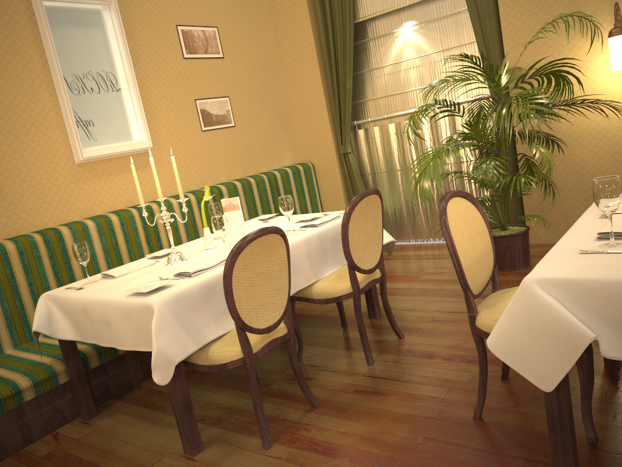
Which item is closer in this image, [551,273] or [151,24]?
[551,273]

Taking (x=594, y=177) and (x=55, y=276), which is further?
(x=594, y=177)

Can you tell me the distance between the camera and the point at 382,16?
527 centimetres

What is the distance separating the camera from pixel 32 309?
11.5ft

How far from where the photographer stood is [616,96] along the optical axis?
408 centimetres

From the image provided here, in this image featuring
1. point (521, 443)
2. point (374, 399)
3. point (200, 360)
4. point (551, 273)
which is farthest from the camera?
point (374, 399)

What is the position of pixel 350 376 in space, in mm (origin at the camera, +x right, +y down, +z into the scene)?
(215, 771, 2917)

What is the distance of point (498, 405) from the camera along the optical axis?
235 centimetres

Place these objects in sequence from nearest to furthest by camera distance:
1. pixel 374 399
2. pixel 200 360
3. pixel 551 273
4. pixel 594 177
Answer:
pixel 551 273 < pixel 200 360 < pixel 374 399 < pixel 594 177

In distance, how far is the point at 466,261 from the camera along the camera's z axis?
2.19m

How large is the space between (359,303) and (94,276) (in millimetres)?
1519

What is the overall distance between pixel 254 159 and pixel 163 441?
3350 millimetres

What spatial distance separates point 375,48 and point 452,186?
159 centimetres

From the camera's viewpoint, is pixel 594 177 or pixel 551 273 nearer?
pixel 551 273

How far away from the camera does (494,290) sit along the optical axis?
243 centimetres

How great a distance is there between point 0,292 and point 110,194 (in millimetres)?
1126

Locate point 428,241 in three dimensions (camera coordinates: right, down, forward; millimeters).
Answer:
(1210, 84, 5545)

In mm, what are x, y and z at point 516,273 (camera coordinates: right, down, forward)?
(1541, 299, 4050)

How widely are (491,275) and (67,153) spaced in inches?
122

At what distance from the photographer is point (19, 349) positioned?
134 inches

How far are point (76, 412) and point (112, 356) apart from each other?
0.36m

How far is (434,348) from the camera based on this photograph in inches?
120

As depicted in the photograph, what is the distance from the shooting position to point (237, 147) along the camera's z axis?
5.28 meters
